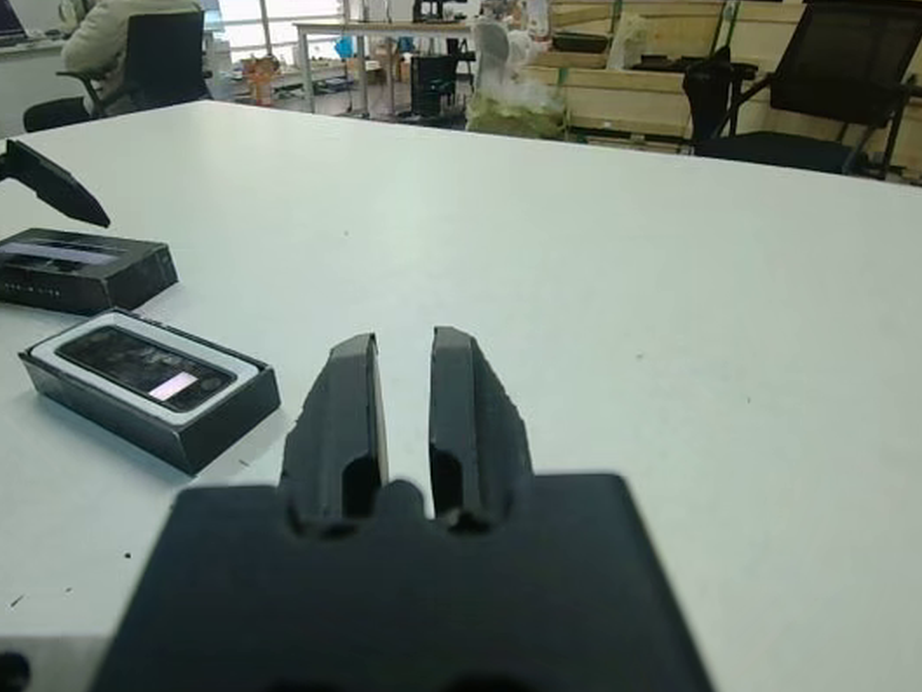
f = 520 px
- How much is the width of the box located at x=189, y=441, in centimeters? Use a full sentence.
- A gripper closing on the box located at x=189, y=441 needs an opening of about 5.5 centimeters.
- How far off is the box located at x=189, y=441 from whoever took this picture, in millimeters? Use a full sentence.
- Relative to the camera, the box located at x=189, y=441 sits at a depth of 188 millimeters.
